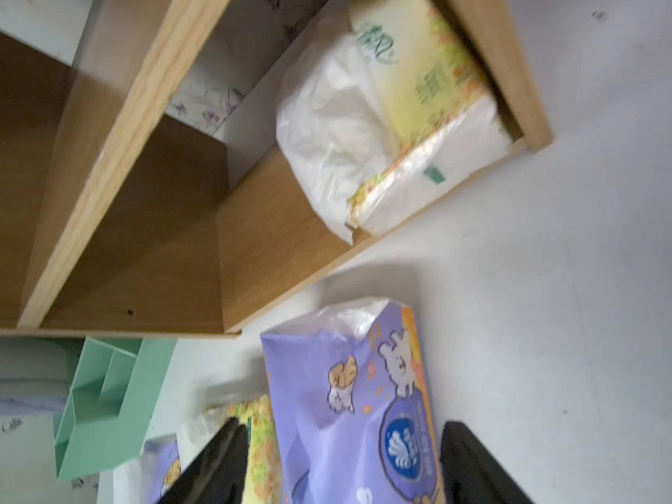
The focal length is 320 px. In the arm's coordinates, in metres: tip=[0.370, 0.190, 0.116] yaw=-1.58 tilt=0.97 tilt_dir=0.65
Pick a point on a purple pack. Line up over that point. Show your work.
Purple pack: pixel (337, 368)
Where the gripper would land: (337, 439)
Offset right in the image ~ -0.054 m
Offset up in the image ~ 0.014 m
Image right, in the arm's axes = (cos(yaw), sin(yaw)) = (cos(-1.58), sin(-1.58)) = (-0.009, -1.000)
Image up, in the arm's axes = (-sin(yaw), cos(yaw)) = (1.000, -0.009)
Move = offset right * image right + offset up * image up = -0.054 * (-0.009, -1.000) + 0.014 * (1.000, -0.009) = (0.014, 0.054) m
Target = tip + move = (0.370, 0.190) + (0.014, 0.054) = (0.384, 0.244) m
Length of the move = sqrt(0.014**2 + 0.054**2) = 0.056 m
Lined up to begin with (within 0.02 m)? 0.056 >= 0.02, so no
